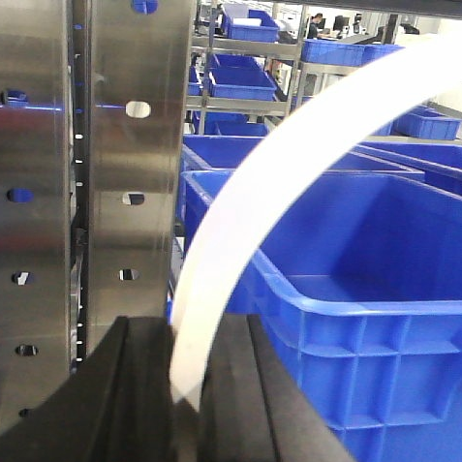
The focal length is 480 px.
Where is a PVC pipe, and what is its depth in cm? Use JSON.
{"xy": [305, 136], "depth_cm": 8.8}
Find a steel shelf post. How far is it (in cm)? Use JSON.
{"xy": [24, 195], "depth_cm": 24.4}
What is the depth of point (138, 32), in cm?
22.2
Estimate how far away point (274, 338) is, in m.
0.308
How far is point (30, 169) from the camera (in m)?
0.236
